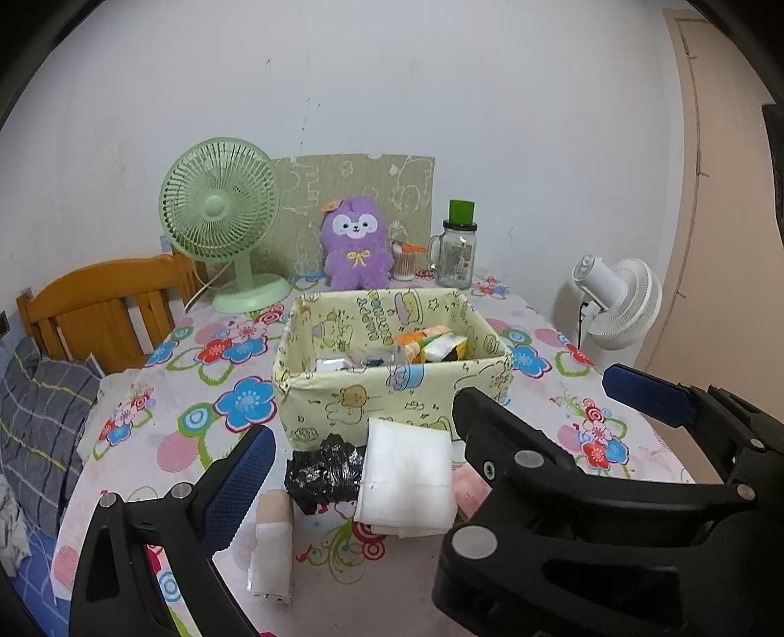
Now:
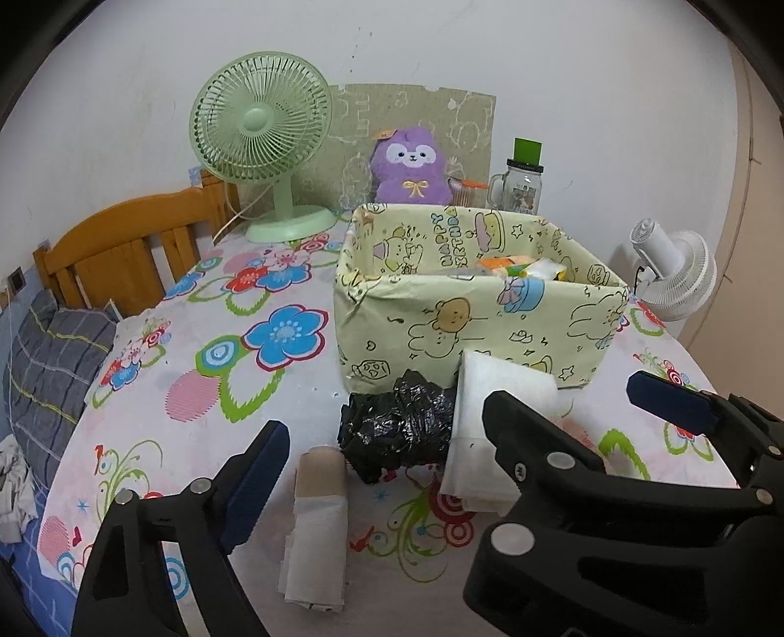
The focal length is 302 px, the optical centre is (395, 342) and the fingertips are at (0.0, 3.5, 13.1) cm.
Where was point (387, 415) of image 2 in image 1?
[315, 467]
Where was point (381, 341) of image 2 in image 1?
[307, 415]
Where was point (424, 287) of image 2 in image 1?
[330, 380]
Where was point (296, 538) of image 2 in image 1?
[258, 552]
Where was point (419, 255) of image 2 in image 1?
[350, 333]
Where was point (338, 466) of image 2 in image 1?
[285, 503]
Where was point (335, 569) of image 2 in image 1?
[284, 572]
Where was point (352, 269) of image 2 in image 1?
[283, 366]
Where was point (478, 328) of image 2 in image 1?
[376, 403]
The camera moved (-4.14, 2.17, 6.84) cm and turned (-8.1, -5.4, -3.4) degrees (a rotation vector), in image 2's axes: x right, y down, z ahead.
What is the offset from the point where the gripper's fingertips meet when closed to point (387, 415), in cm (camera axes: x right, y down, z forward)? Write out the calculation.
In image 1: (315, 467)
Lens distortion: too large to triangulate
Estimated depth ≈ 16.7 cm
Right of the camera = (x - centre x) * depth / focal length = (387 - 395) * 16.7 / 302 = -0.4 cm
Down from the camera = (y - centre y) * depth / focal length = (415 - 342) * 16.7 / 302 = 4.0 cm
From the fingertips = (right, down, depth) - fingertips = (-0.4, 4.0, 16.7) - (0.0, 3.5, 13.1) = (-0.4, 0.5, 3.6) cm
If I closed now, would that point be between the fingertips? no
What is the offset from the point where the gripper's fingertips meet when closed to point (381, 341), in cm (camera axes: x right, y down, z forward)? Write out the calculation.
In image 1: (307, 415)
Lens distortion: too large to triangulate
Estimated depth ≈ 16.8 cm
Right of the camera = (x - centre x) * depth / focal length = (381 - 395) * 16.8 / 302 = -0.8 cm
Down from the camera = (y - centre y) * depth / focal length = (341 - 342) * 16.8 / 302 = -0.1 cm
From the fingertips = (right, down, depth) - fingertips = (-0.8, -0.1, 16.8) - (0.0, 3.5, 13.1) = (-0.8, -3.6, 3.7) cm
If I closed now, would that point be between the fingertips? no
